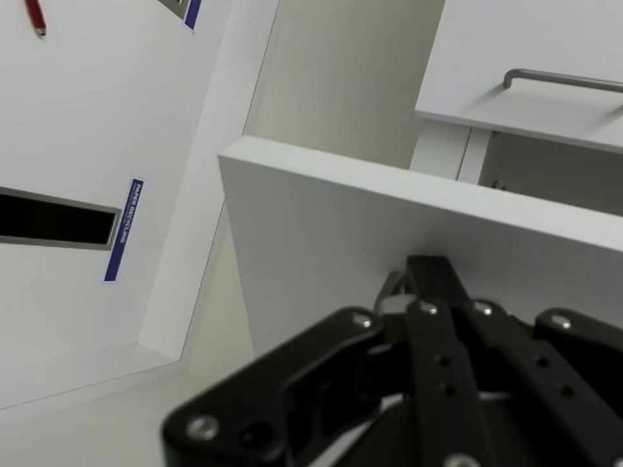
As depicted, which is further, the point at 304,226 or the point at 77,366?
the point at 77,366

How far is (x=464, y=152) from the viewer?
1.444ft

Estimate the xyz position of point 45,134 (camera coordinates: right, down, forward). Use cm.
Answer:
(-35.2, -13.1, 65.6)

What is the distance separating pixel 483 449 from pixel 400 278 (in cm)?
10.5

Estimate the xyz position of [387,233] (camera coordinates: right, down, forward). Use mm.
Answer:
(28, 0, 173)

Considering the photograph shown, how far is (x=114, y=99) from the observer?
28.88 inches

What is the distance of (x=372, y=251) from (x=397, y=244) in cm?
1.1

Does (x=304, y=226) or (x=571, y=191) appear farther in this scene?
(x=571, y=191)

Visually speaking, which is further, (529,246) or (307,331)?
(529,246)

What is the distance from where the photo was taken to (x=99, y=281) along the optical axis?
805 millimetres

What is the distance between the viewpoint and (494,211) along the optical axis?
15.6cm

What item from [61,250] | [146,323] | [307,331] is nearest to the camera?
[307,331]

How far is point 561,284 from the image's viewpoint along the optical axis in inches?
6.13

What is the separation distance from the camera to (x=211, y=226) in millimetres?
875

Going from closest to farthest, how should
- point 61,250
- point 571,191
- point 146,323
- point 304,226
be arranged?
point 304,226 → point 571,191 → point 61,250 → point 146,323

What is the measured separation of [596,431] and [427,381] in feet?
0.094

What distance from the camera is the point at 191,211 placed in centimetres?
89.2

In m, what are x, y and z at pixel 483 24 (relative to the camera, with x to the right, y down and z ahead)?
(0.153, -0.186, 0.415)

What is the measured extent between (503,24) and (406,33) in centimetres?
42.3

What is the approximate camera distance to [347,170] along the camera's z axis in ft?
0.576

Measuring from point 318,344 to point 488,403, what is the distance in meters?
0.039

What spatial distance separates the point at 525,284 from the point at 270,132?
75.5 centimetres

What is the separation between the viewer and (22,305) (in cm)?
69.5
